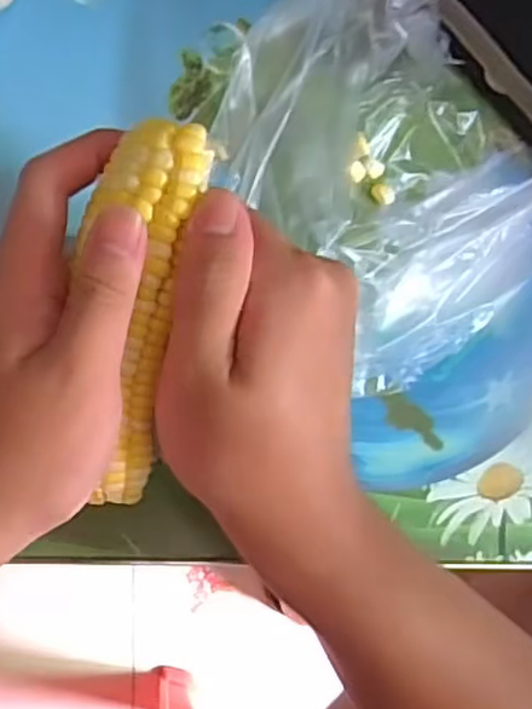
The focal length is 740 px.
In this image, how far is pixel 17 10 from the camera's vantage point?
1.005 ft

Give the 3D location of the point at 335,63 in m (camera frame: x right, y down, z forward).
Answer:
(0.026, -0.116, 0.315)

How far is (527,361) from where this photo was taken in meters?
0.370

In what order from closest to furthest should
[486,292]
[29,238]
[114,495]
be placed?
[29,238] → [114,495] → [486,292]

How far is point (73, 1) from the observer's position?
1.030 feet

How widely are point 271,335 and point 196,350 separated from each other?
23 mm

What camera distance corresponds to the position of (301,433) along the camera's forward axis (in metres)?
0.235

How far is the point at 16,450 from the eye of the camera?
0.210m

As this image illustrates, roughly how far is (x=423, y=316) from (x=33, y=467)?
179 mm

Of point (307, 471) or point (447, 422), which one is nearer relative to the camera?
point (307, 471)

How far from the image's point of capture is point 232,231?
22.9cm

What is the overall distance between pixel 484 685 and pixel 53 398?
17.2cm

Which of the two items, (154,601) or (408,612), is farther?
(154,601)

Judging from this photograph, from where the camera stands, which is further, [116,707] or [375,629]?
[116,707]

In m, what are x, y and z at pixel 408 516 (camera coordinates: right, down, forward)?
(0.063, 0.074, 0.344)

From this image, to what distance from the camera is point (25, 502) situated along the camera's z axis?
216mm

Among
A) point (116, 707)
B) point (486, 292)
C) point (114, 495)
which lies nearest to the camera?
point (114, 495)

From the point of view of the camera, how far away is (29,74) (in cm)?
30.5

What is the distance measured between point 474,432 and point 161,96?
205 millimetres

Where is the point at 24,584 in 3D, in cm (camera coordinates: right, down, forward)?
(-25.8, 24.8, 75.9)

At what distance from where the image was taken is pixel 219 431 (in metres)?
0.228

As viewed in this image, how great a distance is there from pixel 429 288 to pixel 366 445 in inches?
2.88
